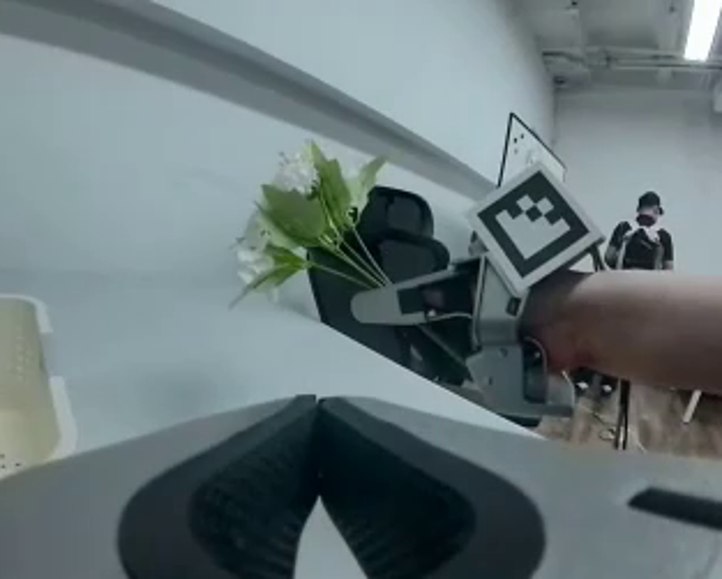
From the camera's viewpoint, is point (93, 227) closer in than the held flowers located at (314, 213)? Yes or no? No.
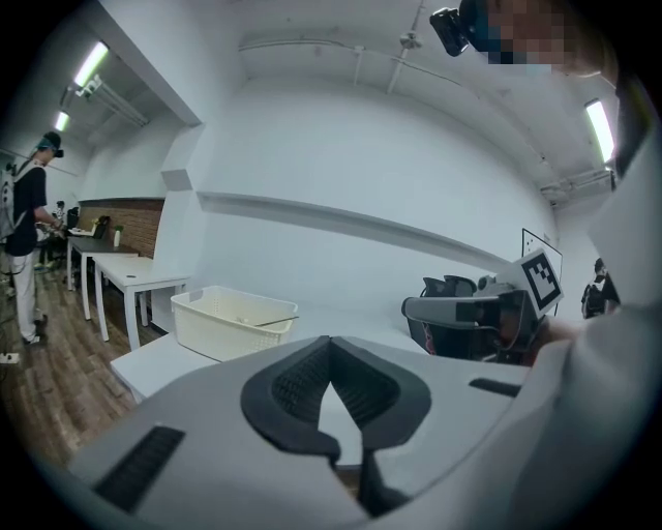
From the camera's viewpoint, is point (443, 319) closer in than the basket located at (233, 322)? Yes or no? Yes.
